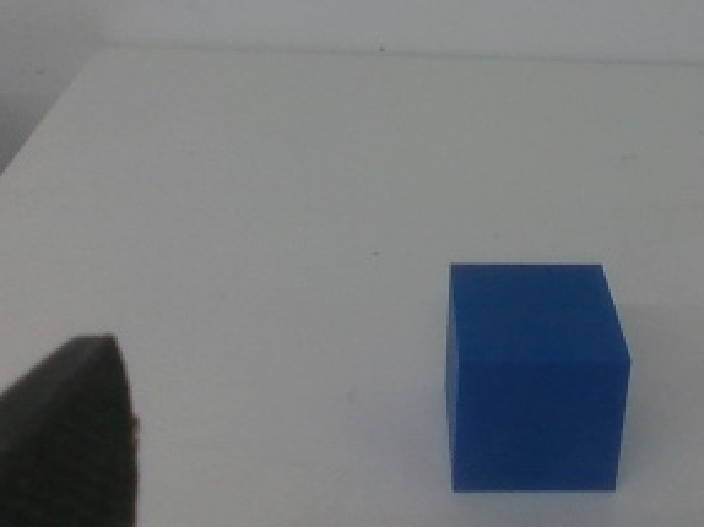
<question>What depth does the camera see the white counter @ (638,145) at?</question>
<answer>Roughly 0.560 metres.</answer>
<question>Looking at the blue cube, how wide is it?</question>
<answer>Somewhere near 0.052 metres.</answer>
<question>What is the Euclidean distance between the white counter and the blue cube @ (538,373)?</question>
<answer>I'd say 0.258 metres.</answer>
